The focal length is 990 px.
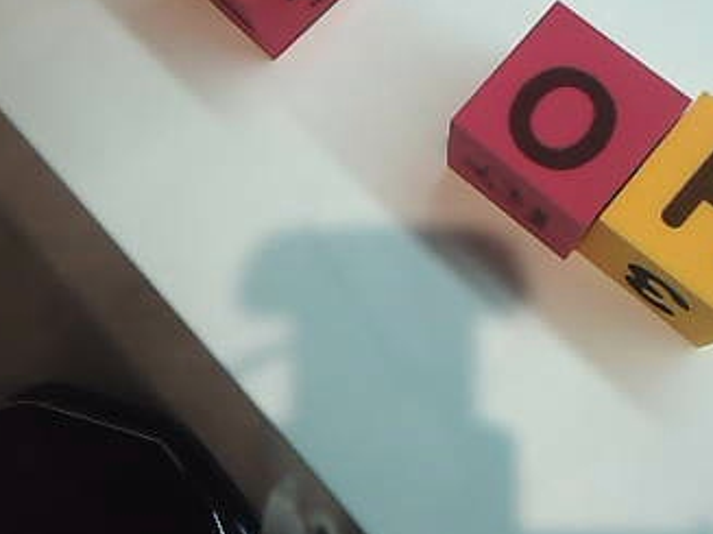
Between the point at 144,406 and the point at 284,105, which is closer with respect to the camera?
the point at 284,105

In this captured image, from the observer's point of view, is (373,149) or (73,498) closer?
(373,149)

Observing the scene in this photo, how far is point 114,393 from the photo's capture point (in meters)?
1.07

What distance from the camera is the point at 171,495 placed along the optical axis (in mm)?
943

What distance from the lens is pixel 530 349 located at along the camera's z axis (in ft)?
1.05

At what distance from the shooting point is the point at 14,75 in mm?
352

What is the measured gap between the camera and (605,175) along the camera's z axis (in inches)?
10.93

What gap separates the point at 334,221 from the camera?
334 mm

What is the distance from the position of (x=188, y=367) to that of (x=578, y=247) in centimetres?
79.6

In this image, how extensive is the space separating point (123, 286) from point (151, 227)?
76.8 cm

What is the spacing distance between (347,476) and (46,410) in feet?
2.31

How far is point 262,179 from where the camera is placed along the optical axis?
0.34 m

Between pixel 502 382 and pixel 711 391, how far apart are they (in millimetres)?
66

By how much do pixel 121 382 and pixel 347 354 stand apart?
2.599ft

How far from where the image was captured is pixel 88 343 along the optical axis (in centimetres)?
108.1

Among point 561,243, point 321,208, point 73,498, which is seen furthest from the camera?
point 73,498

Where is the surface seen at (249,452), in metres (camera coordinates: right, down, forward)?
(-0.109, 0.189, 1.055)

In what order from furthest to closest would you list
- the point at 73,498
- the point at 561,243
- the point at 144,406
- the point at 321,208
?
the point at 144,406, the point at 73,498, the point at 321,208, the point at 561,243

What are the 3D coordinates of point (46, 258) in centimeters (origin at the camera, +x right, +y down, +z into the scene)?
(-33.5, -1.1, 109.6)

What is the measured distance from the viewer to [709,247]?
27.2cm

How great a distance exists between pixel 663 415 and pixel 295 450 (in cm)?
11.6

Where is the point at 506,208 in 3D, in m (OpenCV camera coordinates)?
(0.049, -0.019, 0.324)
